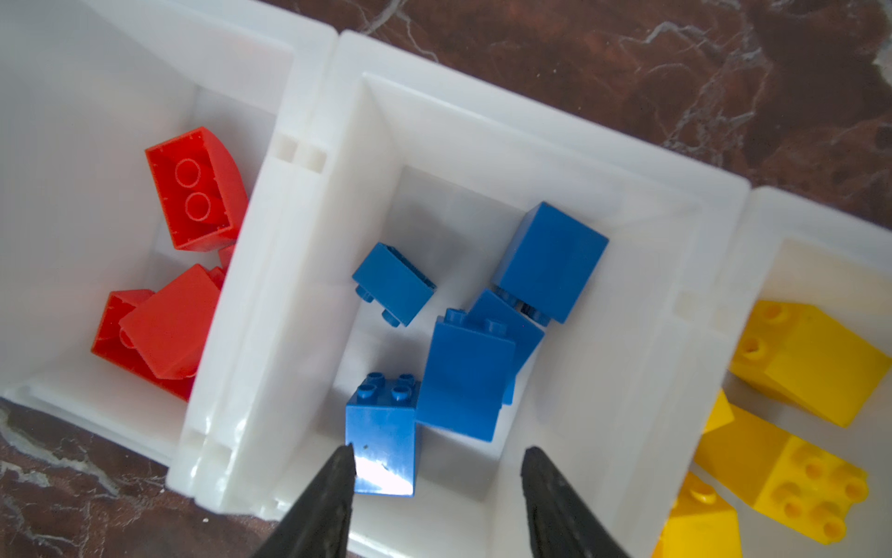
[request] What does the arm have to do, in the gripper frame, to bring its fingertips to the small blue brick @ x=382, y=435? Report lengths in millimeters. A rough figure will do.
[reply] left 25 mm; down 32 mm; forward 33 mm
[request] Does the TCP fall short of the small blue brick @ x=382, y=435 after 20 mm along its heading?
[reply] yes
